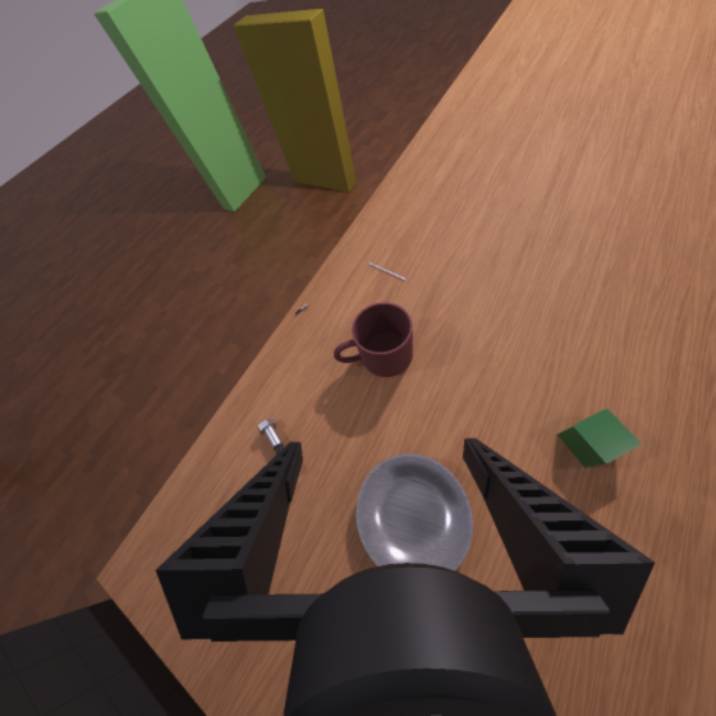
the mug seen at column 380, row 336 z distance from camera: 47.0 centimeters
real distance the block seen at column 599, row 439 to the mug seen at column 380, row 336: 30.3 centimeters
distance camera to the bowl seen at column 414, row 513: 35.1 centimeters
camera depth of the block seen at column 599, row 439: 31.4 centimeters
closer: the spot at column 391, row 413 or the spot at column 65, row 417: the spot at column 391, row 413
